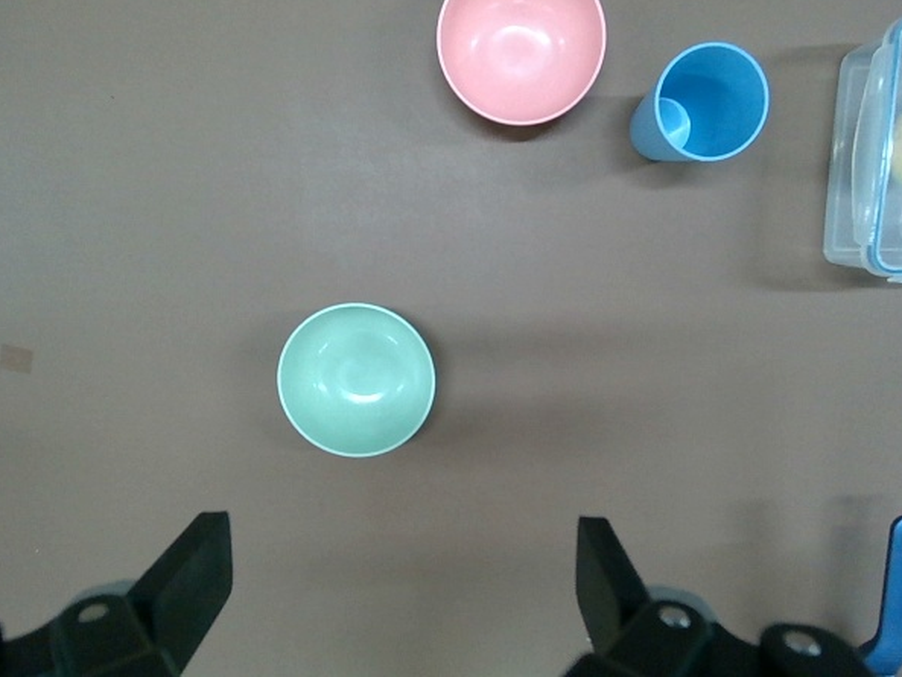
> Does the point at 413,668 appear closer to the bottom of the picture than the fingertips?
yes
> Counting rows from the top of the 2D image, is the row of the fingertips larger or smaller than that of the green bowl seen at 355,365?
larger
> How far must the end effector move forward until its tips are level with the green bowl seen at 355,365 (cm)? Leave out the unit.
38.2
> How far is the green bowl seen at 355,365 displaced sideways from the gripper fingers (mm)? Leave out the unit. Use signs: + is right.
-72
